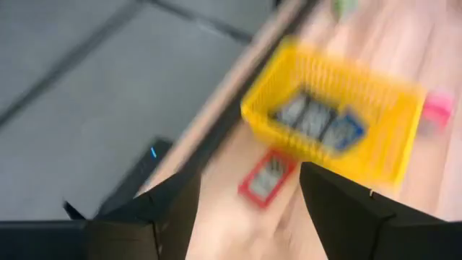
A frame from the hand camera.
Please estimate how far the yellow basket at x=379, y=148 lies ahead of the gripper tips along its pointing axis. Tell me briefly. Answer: The yellow basket is 13.2 cm ahead.
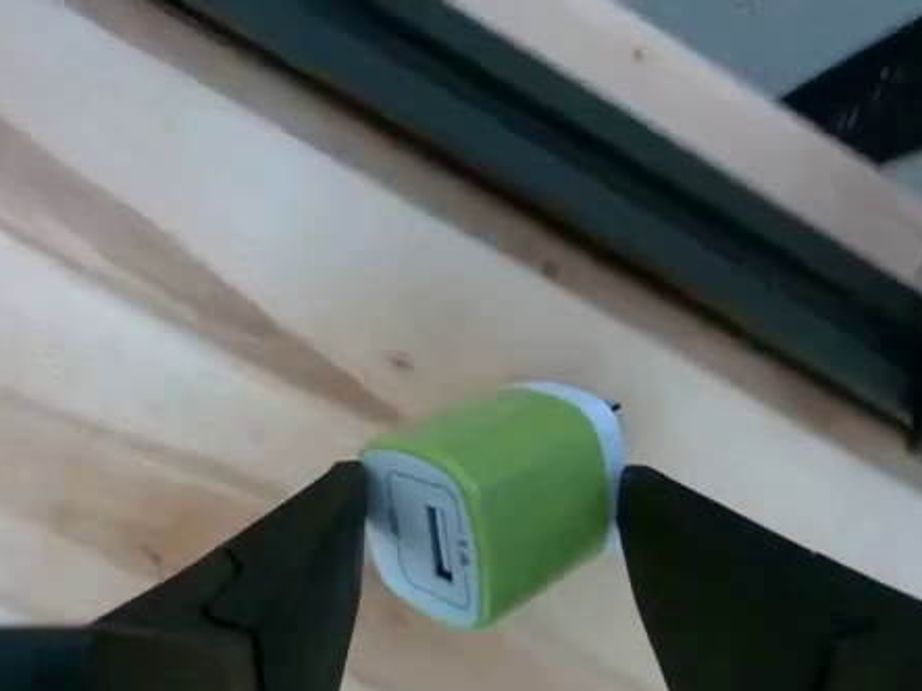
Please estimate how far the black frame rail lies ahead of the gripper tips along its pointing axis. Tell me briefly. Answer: The black frame rail is 2.2 cm ahead.
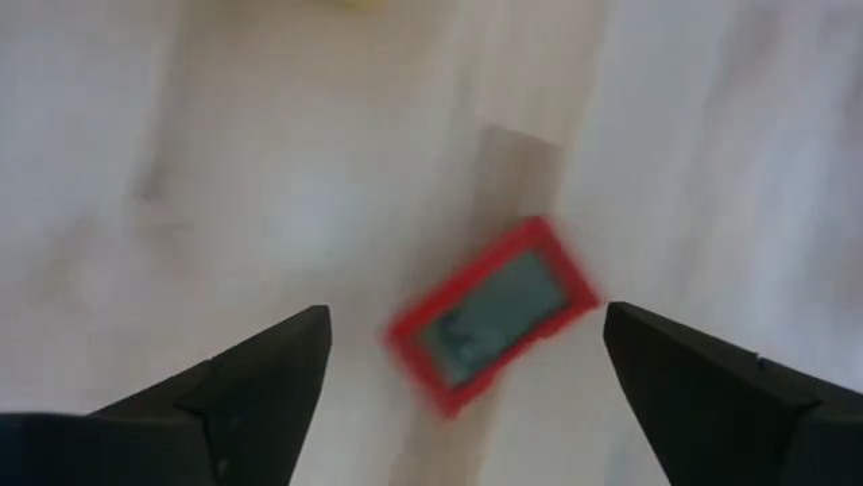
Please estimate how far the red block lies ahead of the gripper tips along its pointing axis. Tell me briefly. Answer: The red block is 3.5 cm ahead.
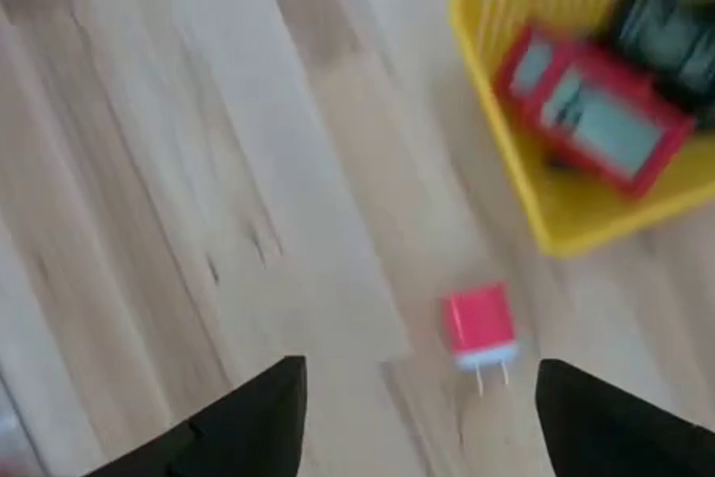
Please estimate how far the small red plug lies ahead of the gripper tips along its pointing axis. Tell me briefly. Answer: The small red plug is 12.7 cm ahead.
